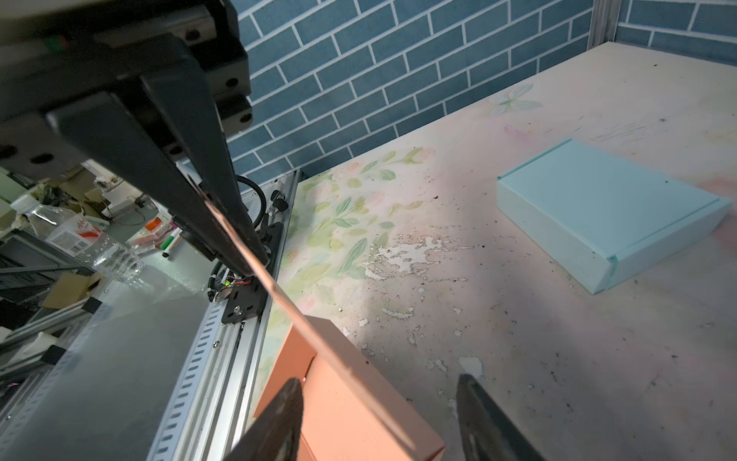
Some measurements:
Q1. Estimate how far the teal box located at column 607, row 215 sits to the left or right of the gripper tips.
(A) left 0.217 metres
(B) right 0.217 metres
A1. B

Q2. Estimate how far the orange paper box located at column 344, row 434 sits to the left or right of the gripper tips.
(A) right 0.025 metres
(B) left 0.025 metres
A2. B

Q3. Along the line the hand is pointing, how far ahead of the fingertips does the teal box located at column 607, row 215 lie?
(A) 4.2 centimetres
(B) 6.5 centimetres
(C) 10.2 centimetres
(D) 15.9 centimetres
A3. D

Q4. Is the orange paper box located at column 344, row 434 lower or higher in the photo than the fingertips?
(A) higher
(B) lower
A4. B

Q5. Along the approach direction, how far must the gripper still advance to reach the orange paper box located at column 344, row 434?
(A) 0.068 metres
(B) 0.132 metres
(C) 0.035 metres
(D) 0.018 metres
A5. A

